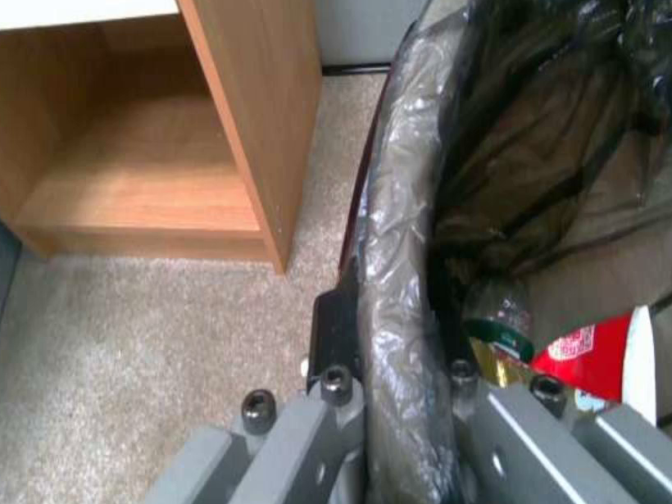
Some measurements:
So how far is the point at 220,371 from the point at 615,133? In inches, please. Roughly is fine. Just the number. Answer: 18
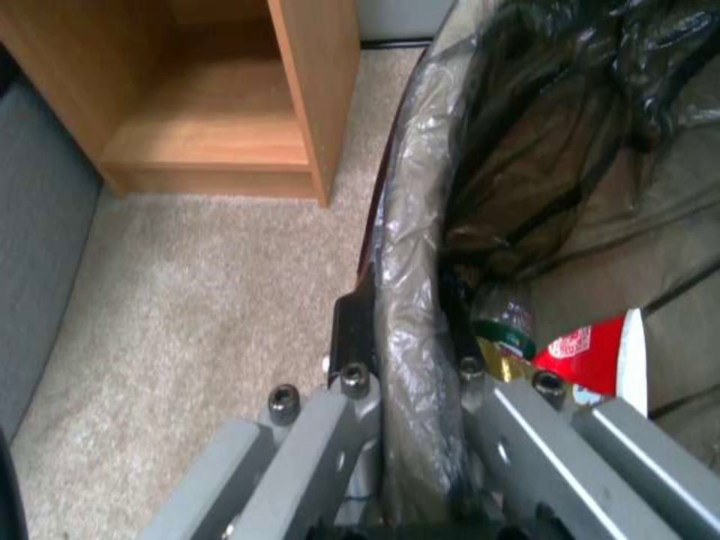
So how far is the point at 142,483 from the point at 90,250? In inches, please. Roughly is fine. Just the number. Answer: 13
